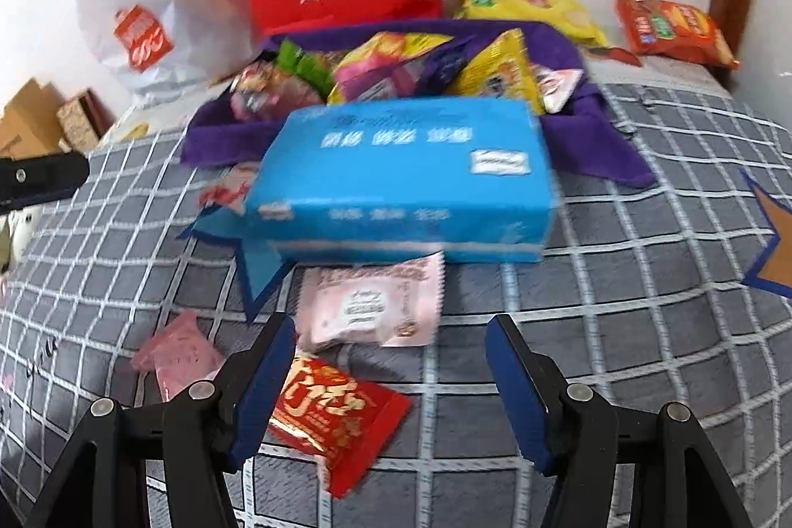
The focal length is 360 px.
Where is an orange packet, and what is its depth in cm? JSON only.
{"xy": [672, 30], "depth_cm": 31.7}
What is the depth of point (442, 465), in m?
0.128
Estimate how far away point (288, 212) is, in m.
0.176
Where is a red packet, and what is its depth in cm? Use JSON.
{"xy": [337, 415], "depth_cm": 13.4}
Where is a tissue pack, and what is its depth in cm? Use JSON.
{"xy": [408, 174], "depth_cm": 16.9}
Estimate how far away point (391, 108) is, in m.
0.201
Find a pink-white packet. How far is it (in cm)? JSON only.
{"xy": [372, 306], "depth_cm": 17.1}
